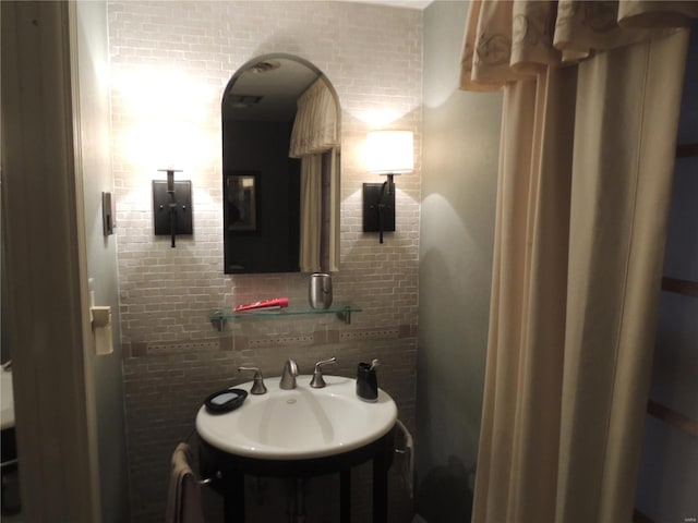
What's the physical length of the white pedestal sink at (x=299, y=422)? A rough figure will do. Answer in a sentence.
I'd guess 62 centimetres.

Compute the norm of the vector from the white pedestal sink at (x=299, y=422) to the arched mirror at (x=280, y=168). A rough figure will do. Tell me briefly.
Best guess: 84 centimetres.

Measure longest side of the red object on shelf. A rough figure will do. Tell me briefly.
Best guess, 18 centimetres.

